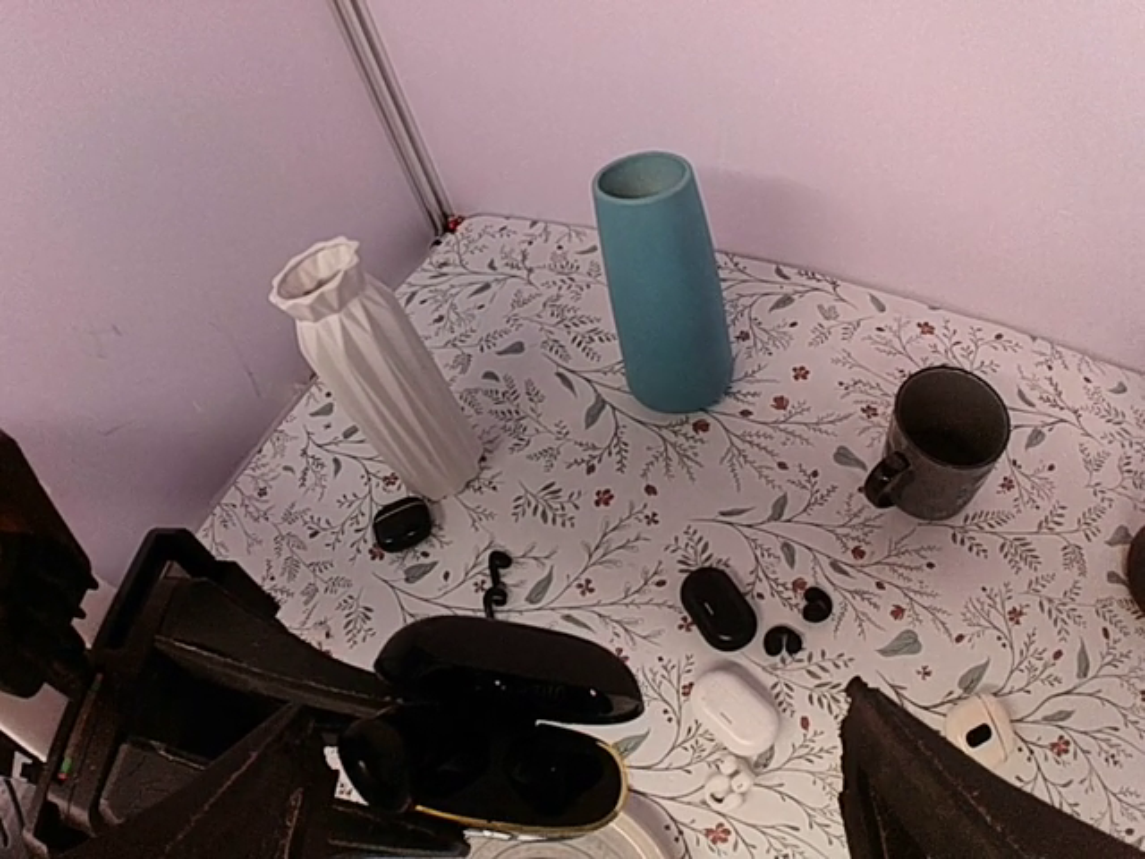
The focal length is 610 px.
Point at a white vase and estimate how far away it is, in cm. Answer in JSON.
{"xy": [378, 367], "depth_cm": 41.0}
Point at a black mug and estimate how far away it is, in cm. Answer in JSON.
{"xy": [945, 439], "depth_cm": 42.2}
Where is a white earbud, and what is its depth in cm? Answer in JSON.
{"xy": [725, 784], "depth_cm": 33.7}
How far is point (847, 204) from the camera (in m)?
0.518
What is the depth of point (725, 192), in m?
0.586
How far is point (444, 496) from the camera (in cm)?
53.6
